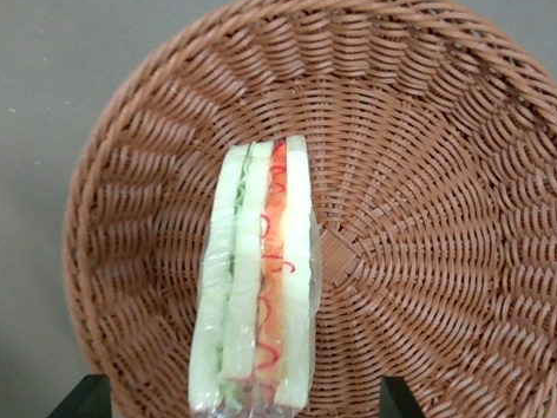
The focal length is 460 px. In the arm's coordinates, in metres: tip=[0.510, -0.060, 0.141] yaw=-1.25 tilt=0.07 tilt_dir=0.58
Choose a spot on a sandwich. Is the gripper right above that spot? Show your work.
Sandwich: at (255, 289)
Spot straight below the gripper: (252, 366)
Error right in the picture ~ 0.000 m
Error up in the picture ~ 0.026 m
Picture right, in the arm's axes = (cos(yaw), sin(yaw)) = (cos(-1.25), sin(-1.25)) = (0.315, -0.949)
Picture up, in the arm's axes = (-sin(yaw), cos(yaw)) = (0.949, 0.315)
Move = error right * picture right + error up * picture up = 0.000 * (0.315, -0.949) + 0.026 * (0.949, 0.315) = (0.025, 0.008) m
Goal = tip + move = (0.510, -0.060) + (0.025, 0.008) = (0.535, -0.052) m
Length of the move = sqrt(0.025**2 + 0.008**2) = 0.026 m
Lined up (within 0.02 m)? 0.026 >= 0.02, so no
